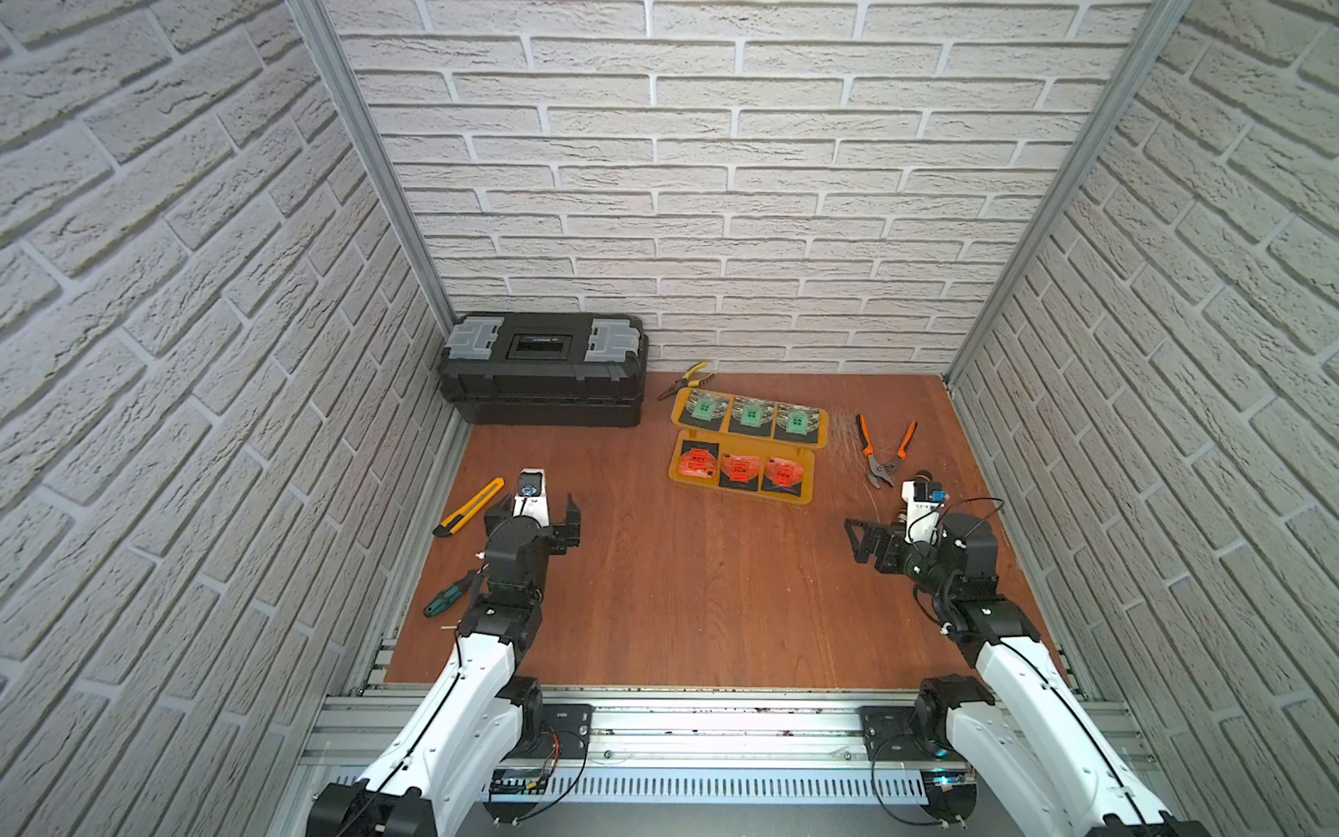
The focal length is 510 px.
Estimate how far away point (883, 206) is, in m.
0.94
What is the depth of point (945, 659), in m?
0.84
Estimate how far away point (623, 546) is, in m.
0.95
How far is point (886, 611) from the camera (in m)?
0.88
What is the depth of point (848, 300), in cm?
110.9
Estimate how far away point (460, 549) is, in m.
0.94
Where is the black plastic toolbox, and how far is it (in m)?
(524, 369), 1.007 m
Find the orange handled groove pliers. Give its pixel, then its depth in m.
(878, 473), 1.044 m
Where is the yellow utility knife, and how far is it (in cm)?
(475, 504), 98.8 cm
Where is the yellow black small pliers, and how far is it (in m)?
(691, 378), 1.223 m
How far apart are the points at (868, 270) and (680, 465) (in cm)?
56.8
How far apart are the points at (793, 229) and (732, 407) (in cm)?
36.7
